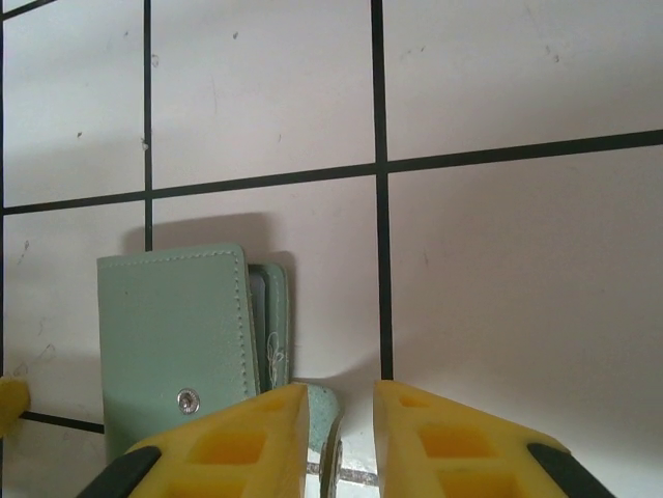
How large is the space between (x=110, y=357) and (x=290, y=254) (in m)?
0.08

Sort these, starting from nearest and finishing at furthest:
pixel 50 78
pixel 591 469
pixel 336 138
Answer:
pixel 591 469 → pixel 336 138 → pixel 50 78

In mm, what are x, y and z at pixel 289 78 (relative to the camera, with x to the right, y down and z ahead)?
(-15, -62, 145)

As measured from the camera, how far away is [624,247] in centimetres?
10.7

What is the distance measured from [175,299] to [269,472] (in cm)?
9.4

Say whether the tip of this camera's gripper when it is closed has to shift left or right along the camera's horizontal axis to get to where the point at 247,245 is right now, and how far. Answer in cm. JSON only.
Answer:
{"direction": "left", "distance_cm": 3.3}

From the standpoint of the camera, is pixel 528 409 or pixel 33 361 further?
pixel 33 361

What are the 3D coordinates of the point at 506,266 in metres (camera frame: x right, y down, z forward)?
(0.050, 0.004, 0.118)

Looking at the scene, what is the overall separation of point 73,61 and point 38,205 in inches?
2.75

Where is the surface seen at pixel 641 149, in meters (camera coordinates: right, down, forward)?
(0.081, -0.027, 0.106)

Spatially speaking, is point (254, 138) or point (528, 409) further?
point (254, 138)

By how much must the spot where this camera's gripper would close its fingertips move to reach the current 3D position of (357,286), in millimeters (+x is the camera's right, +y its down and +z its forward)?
(7, -23, 41)

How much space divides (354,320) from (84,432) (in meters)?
0.14

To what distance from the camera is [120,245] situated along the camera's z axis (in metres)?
0.17

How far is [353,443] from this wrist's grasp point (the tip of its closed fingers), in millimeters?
50

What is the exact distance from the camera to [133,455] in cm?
6.2

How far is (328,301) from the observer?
0.14 meters

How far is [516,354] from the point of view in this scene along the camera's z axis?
0.381 feet

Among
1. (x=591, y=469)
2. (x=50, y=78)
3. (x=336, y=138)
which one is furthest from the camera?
(x=50, y=78)

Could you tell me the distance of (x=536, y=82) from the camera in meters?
0.12

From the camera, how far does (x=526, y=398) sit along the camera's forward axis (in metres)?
0.12

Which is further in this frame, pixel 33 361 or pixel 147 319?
pixel 33 361

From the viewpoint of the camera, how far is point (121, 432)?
0.493ft

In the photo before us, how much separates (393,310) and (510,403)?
0.04 metres

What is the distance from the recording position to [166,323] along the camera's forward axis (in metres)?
0.14

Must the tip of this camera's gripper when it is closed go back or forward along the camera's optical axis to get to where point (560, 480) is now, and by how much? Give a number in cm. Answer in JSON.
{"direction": "back", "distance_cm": 3.9}

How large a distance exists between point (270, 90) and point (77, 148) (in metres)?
0.10
